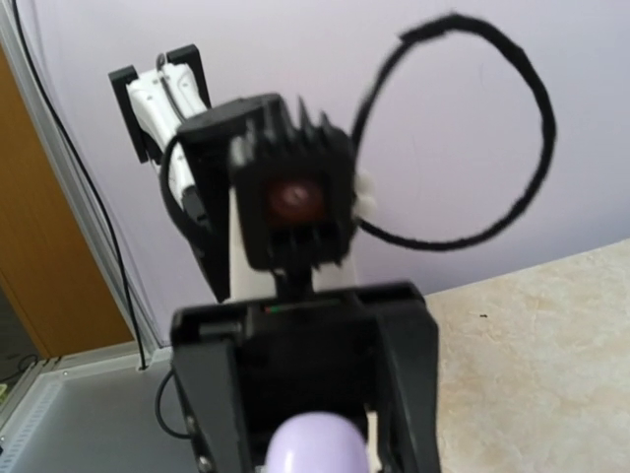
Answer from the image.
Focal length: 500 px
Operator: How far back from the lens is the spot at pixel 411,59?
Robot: 65.5cm
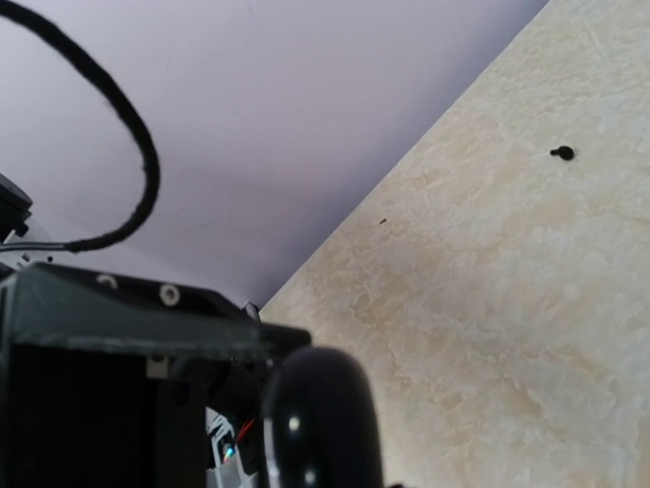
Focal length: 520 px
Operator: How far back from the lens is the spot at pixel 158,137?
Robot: 69.1cm
